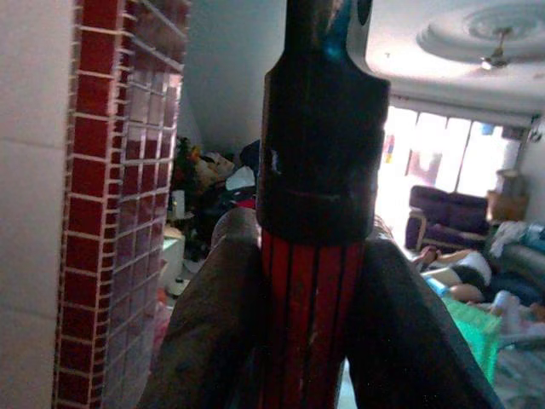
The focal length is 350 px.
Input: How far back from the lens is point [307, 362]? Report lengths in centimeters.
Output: Around 6.8 centimeters.
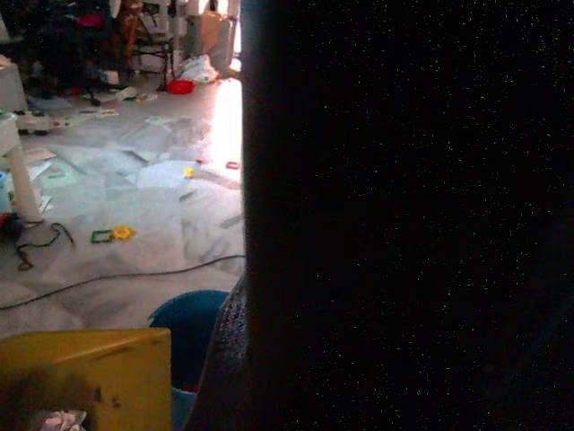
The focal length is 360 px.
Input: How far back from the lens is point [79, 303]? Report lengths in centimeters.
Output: Around 104.4 centimeters.
